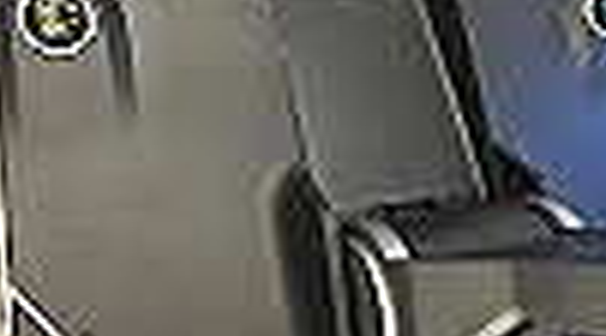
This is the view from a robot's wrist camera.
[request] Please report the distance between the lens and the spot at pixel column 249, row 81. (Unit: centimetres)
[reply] 45.2 cm or so.
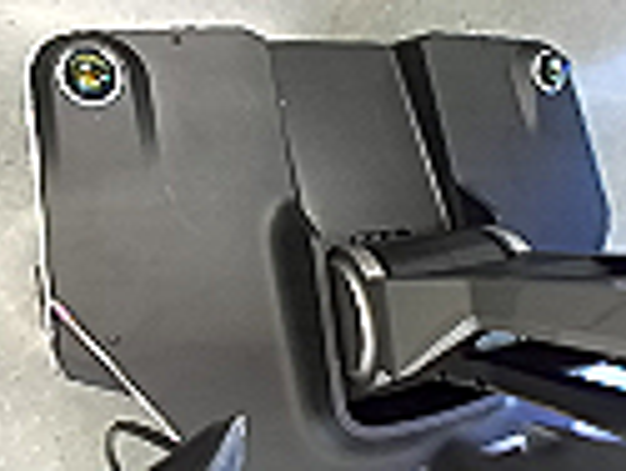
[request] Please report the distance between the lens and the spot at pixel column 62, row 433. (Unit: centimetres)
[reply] 65.4 cm or so.
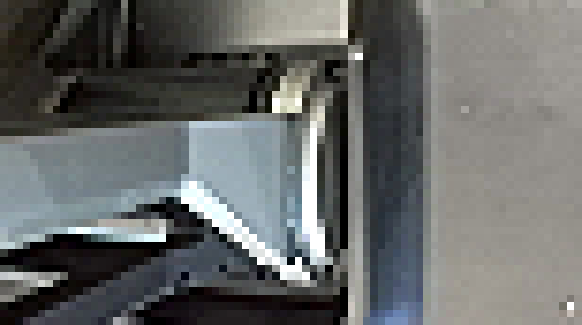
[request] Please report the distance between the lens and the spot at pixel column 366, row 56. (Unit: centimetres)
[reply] 37.0 cm or so.
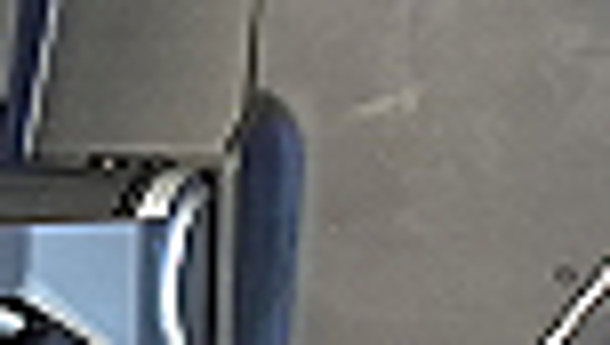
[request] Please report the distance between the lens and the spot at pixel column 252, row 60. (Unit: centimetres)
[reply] 45.4 cm or so.
